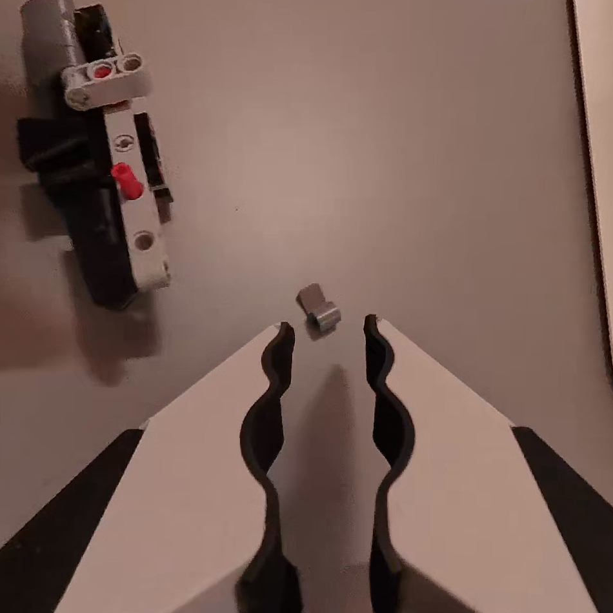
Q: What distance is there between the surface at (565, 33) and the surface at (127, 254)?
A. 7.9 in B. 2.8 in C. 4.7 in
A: A
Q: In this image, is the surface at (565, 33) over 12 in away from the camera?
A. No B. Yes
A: A
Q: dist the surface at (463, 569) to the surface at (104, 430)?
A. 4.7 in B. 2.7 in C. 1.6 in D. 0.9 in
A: A
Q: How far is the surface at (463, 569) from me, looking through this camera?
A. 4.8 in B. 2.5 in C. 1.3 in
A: B
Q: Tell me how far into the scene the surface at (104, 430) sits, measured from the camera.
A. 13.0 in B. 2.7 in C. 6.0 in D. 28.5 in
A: C
